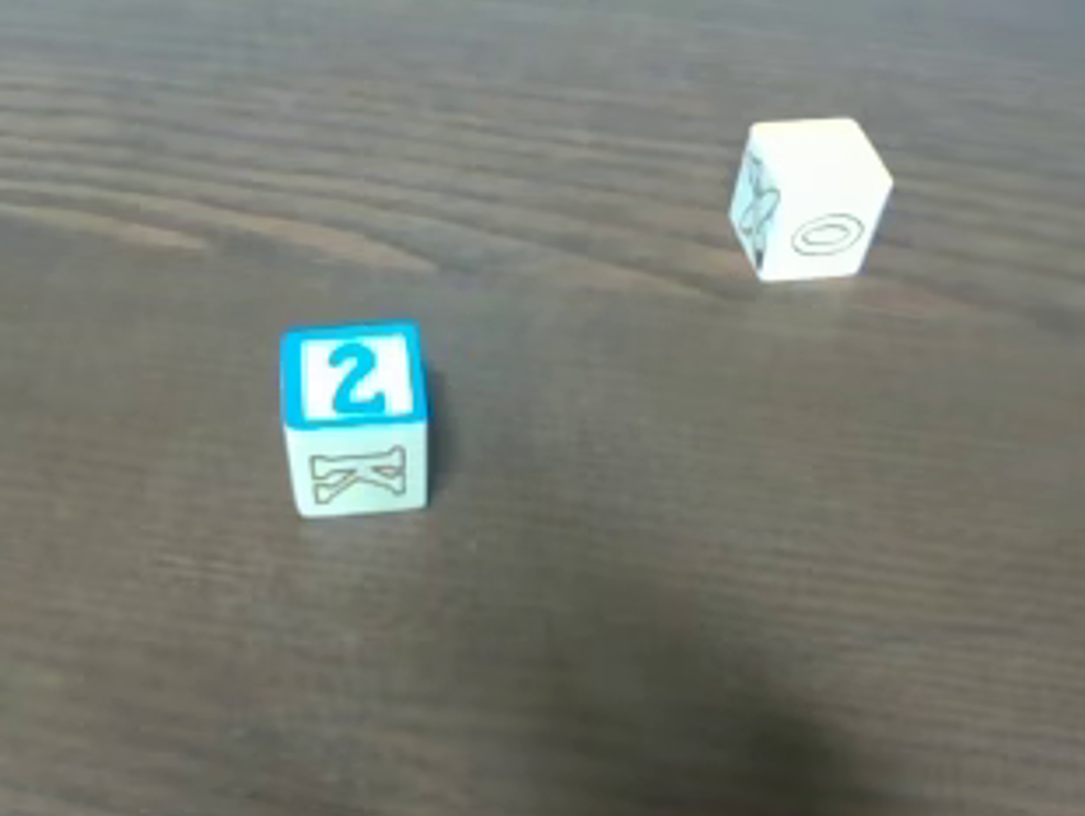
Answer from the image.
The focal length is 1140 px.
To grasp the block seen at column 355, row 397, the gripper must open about 2.9 centimetres.
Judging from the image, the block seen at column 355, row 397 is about 4.1 centimetres long.
